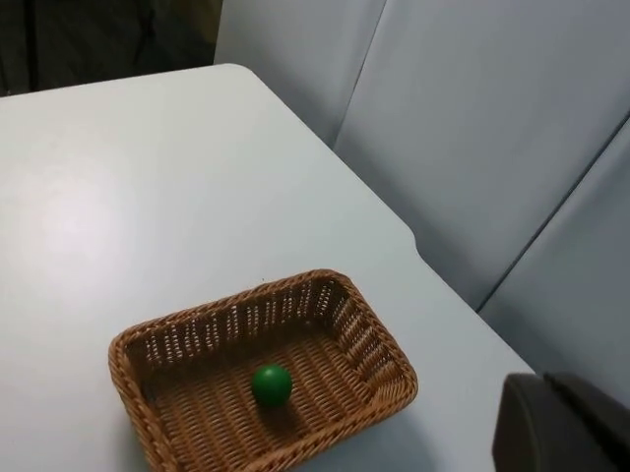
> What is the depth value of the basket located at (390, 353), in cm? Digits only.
68.1
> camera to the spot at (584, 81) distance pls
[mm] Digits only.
722
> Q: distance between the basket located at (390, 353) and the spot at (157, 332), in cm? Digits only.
25.7
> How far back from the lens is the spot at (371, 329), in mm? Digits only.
700
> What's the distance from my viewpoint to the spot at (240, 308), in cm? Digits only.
67.7
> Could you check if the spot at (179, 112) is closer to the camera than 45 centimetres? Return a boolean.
false
